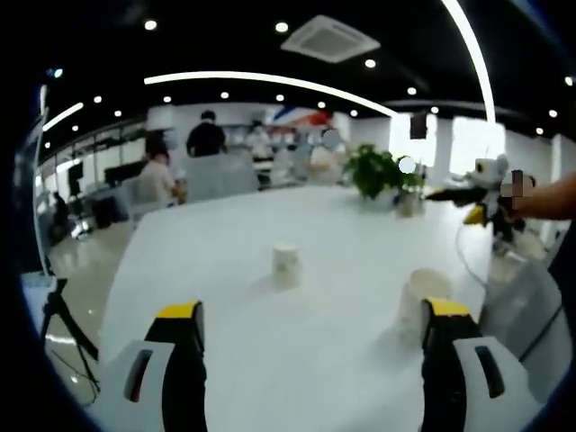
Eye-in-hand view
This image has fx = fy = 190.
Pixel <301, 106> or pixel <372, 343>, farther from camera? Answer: Pixel <301, 106>
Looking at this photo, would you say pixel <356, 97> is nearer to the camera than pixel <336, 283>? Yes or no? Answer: No
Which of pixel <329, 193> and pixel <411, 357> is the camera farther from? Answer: Pixel <329, 193>
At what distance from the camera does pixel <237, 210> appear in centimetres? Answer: 82.4 centimeters
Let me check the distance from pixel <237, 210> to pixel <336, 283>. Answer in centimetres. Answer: 60.8 centimeters
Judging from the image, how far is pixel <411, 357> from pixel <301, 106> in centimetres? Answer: 627.1 centimeters
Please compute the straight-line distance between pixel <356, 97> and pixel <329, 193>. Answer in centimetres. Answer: 427.6 centimeters
